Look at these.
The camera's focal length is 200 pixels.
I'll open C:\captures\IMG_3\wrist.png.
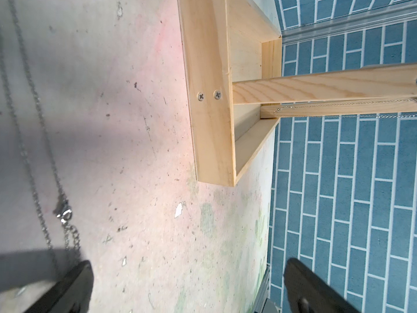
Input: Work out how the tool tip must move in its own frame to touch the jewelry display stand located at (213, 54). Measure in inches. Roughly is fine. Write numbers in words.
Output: Right by one inch, up by three inches, forward by four inches
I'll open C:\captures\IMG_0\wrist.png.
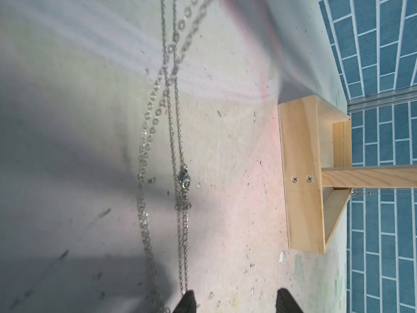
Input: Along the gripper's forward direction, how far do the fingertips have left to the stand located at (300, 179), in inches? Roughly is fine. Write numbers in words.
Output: Five inches
